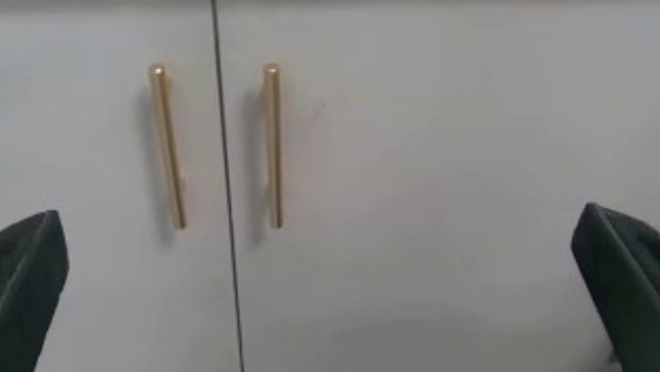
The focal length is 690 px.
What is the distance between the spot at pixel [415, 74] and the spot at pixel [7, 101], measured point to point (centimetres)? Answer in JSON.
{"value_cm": 30.2}
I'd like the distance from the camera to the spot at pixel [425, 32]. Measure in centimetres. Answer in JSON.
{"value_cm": 50.4}
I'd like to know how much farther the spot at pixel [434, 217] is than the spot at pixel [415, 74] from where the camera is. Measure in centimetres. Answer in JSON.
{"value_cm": 9.3}
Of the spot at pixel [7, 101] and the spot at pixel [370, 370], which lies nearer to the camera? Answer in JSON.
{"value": "spot at pixel [7, 101]"}
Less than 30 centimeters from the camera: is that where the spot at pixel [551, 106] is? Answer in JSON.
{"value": false}
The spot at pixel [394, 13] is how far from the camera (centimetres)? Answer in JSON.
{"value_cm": 49.2}
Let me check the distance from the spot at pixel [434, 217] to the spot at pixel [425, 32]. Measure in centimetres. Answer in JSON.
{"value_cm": 17.7}
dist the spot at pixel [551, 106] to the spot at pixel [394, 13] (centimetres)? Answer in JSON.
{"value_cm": 15.3}
